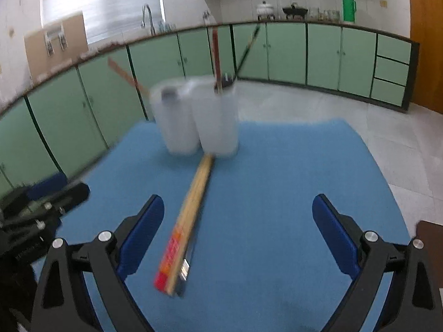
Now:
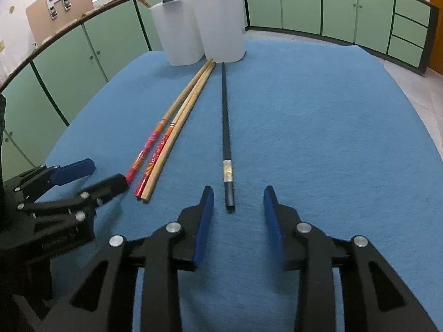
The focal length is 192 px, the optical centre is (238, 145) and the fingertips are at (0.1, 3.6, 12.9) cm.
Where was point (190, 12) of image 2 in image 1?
[188, 110]
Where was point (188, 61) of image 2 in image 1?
[186, 152]
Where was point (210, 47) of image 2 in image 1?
[207, 143]
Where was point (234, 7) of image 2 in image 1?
[229, 110]
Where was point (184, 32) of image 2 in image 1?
[182, 126]
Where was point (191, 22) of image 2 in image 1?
[189, 116]
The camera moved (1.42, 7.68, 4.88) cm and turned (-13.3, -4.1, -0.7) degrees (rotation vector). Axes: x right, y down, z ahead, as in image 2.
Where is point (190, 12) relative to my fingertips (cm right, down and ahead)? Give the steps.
Match in image 1: (188, 110)
Lens distortion: too large to triangulate
Estimated depth ~ 23.4 cm
Right of the camera ~ -7.3 cm
Down from the camera ~ -20.1 cm
From the fingertips = (right, down, depth) - fingertips = (-7.3, -20.1, 23.4) - (0.1, 3.6, 12.9) = (-7.4, -23.7, 10.5) cm
Would closing now pinch that exact spot? no
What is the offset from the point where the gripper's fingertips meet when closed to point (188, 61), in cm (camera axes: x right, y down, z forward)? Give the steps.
Match in image 1: (186, 152)
Lens distortion: too large to triangulate
Estimated depth ~ 30.6 cm
Right of the camera ~ -8.8 cm
Down from the camera ~ -14.6 cm
From the fingertips = (right, down, depth) - fingertips = (-8.8, -14.6, 30.6) - (0.1, 3.6, 12.9) = (-8.9, -18.2, 17.7) cm
Would closing now pinch that exact spot? no
